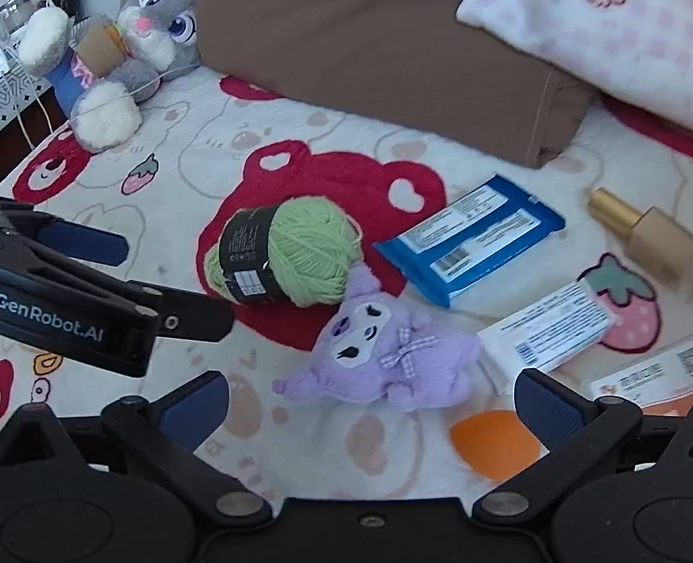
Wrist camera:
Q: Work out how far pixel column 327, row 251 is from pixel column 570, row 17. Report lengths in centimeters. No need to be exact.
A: 28 centimeters
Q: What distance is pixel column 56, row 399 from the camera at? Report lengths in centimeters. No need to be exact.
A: 34 centimeters
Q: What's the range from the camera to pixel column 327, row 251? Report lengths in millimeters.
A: 305 millimeters
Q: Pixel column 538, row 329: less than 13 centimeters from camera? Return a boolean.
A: false
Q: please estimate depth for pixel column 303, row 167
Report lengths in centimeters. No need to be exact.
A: 46 centimeters
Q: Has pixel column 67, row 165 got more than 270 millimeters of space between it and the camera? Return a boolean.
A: true
